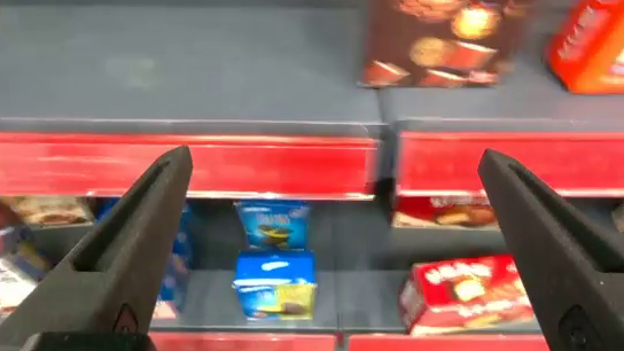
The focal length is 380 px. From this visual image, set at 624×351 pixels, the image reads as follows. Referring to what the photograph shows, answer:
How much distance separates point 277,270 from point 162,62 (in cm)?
30.7

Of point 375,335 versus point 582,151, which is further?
point 375,335

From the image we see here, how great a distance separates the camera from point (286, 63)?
26.4 centimetres

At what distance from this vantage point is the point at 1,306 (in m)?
0.528

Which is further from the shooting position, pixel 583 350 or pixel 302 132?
pixel 302 132

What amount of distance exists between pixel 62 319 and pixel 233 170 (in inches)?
6.82

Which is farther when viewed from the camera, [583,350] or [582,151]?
[582,151]

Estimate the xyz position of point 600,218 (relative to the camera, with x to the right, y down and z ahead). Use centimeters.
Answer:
(52.1, 7.8, 67.3)

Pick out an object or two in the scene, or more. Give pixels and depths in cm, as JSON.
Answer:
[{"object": "brown box", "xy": [450, 22], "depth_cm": 20.7}]

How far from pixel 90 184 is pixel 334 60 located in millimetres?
184

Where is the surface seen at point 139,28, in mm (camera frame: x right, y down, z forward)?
(-136, -116, 292)

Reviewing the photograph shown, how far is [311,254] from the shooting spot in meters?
0.503

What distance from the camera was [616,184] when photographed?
237 millimetres

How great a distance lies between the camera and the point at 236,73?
25.6 cm

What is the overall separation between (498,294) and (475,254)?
165 mm

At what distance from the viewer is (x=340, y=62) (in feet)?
0.868

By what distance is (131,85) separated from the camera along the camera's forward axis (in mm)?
249

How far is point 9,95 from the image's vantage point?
9.45 inches
